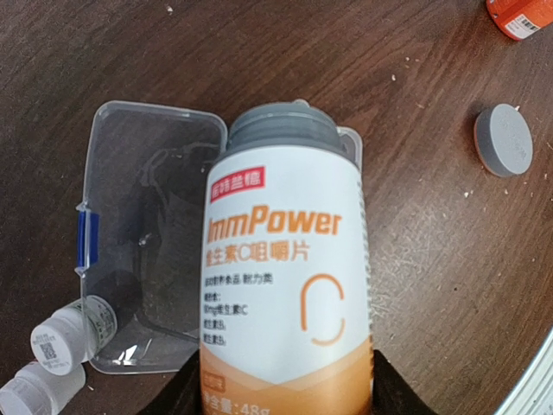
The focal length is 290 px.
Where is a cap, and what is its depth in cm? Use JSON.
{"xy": [502, 131], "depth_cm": 15.5}
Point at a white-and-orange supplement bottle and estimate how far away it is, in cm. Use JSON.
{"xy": [287, 345], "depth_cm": 6.0}
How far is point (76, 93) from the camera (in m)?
0.140
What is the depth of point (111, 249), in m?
0.143
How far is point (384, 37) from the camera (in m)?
0.163
